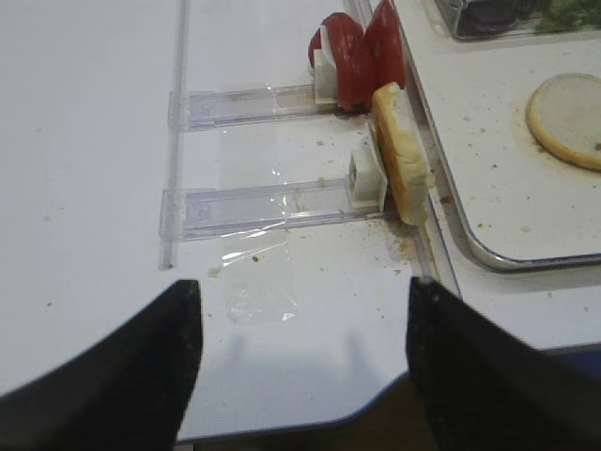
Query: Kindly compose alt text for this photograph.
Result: Red and pale yellow pieces stand on a clear rack beside a light tray on a white surface.
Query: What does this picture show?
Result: The picture shows a white work surface with a clear rack holding upright red and yellow pieces, next to a rimmed tray bearing a round, pale item, as viewed between two dark, blurred gripper fingers.
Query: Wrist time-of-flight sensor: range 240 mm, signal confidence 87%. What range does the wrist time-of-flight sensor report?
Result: The wrist time-of-flight sensor reports a range of 240 mm.
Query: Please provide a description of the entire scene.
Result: A clear rack lies on a white surface, with red pieces and a pale yellow piece standing upright against white blocks on its right side. To the right is a light tray with a grey rim, holding a round, pale, flat item and, near the top, a dark container beside something green. Two dark, blurred shapes protrude into the view from the bottom edge.
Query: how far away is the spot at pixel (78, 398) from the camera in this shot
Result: 6.5 centimeters.
